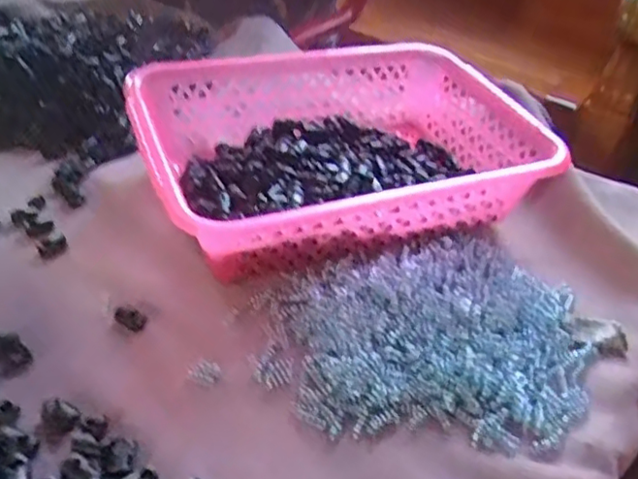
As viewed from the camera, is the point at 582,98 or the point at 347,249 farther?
the point at 582,98

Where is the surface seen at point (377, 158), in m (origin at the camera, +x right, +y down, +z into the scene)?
(0.052, -0.071, 0.544)

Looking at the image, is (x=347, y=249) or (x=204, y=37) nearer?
(x=347, y=249)

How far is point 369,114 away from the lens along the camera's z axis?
2.033 feet

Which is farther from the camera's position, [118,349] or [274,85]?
[274,85]

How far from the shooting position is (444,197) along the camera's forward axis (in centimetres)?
42.7

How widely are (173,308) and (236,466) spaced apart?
0.410ft

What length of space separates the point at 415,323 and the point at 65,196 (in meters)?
0.292

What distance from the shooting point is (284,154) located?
1.665ft

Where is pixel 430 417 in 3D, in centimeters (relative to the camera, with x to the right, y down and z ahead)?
(6.5, 10.4, 36.1)

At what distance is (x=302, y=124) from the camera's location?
1.842ft

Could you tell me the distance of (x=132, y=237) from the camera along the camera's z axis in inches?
17.87

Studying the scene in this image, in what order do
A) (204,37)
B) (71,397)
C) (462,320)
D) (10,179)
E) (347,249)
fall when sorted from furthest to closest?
(204,37) > (10,179) > (347,249) > (462,320) > (71,397)

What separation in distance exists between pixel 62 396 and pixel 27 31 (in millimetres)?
408

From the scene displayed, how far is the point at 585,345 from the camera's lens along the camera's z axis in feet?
1.365

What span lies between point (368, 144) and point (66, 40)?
0.308 meters

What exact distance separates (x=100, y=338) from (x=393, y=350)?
0.182 m

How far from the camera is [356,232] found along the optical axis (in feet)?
1.438

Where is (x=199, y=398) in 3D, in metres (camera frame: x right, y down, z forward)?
(-0.069, 0.092, 0.357)

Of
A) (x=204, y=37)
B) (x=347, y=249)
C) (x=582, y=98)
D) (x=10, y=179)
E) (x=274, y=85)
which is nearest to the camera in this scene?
(x=347, y=249)

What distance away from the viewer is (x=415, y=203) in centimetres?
42.2

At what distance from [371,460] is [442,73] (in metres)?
0.399

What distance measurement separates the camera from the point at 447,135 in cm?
60.3
